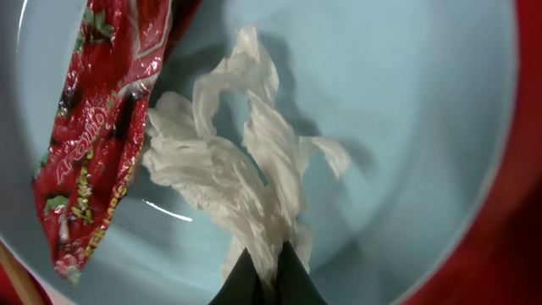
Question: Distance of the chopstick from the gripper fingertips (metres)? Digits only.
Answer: 0.134

